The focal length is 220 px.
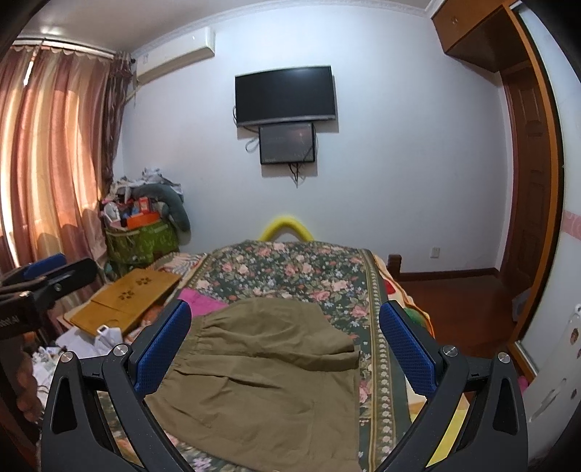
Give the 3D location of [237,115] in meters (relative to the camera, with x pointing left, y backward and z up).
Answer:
(0.351, -1.471, 0.943)

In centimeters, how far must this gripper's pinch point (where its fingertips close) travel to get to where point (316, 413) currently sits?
28.0

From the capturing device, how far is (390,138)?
141.4cm

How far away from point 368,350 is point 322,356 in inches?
4.53

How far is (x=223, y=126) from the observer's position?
62.38 inches

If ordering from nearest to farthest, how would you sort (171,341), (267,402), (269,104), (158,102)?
(171,341) < (267,402) < (269,104) < (158,102)

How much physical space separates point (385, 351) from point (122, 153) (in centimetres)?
264.0

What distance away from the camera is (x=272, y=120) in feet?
4.737

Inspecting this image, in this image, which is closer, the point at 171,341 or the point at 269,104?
the point at 171,341

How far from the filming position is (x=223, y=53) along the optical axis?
1.364m

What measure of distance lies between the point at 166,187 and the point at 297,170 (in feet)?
3.571

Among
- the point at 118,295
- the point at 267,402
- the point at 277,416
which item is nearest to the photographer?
the point at 277,416

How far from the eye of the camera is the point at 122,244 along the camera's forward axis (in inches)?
59.49

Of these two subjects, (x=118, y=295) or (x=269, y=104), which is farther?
(x=269, y=104)

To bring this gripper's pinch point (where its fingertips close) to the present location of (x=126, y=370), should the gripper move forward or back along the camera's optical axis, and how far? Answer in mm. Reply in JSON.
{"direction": "back", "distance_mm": 72}

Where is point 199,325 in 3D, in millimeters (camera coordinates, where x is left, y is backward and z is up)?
(213, -507, -212)

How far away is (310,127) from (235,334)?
55.93 inches

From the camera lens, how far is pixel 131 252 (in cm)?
152.7

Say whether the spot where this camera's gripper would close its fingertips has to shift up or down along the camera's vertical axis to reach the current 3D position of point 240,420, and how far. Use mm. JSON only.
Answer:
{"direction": "down", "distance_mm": 204}

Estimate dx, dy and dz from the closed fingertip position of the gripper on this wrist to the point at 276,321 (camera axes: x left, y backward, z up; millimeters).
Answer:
(19, -382, -154)

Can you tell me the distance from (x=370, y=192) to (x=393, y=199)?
199 mm

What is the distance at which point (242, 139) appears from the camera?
5.242 ft

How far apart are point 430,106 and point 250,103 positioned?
55.86 inches

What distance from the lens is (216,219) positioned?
183.9 cm

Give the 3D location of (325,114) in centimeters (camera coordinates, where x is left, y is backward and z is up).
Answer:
(-29.0, -138.1, 88.5)

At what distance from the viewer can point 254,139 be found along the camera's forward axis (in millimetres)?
1586

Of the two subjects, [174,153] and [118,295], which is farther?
[174,153]
